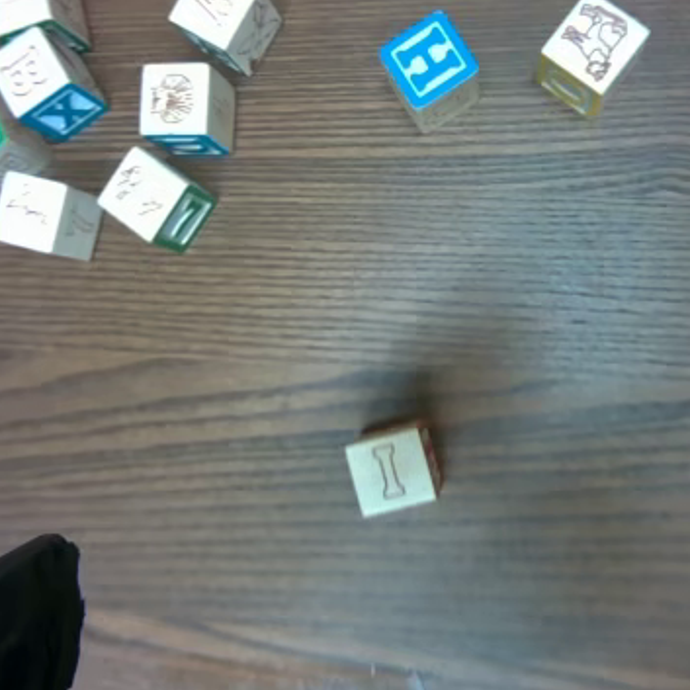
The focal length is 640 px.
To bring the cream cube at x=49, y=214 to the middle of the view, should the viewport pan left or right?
left
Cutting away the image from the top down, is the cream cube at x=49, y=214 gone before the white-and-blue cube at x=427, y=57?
no
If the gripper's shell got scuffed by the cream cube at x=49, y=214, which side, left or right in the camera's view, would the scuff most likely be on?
left
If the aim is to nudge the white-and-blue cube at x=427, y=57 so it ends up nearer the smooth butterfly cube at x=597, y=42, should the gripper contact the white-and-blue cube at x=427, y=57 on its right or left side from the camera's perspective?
left
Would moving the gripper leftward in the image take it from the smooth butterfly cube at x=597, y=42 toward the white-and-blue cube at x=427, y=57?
yes
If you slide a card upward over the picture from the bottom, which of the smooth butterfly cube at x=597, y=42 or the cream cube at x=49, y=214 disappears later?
the smooth butterfly cube
